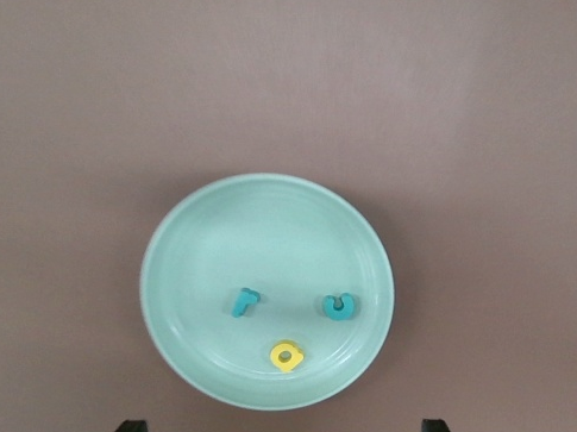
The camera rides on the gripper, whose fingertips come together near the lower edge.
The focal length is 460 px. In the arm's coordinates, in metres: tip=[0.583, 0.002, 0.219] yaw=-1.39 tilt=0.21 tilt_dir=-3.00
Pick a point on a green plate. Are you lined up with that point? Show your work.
Green plate: pixel (278, 237)
Going straight down, the gripper lands at: (304, 252)
Error right in the picture ≈ -0.020 m
Error up in the picture ≈ 0.013 m
Picture right, in the arm's axes = (cos(yaw), sin(yaw)) = (cos(-1.39), sin(-1.39)) = (0.180, -0.984)
Picture up, in the arm's axes = (-sin(yaw), cos(yaw)) = (0.984, 0.180)
Move = error right × picture right + error up × picture up = -0.020 × (0.180, -0.984) + 0.013 × (0.984, 0.180) = (0.009, 0.022) m
New position = tip + move = (0.583, 0.002) + (0.009, 0.022) = (0.592, 0.024) m
Length of the move = √(0.009² + 0.022²) = 0.024 m
Lined up (within 0.02 m)? 0.024 ≥ 0.02, so no
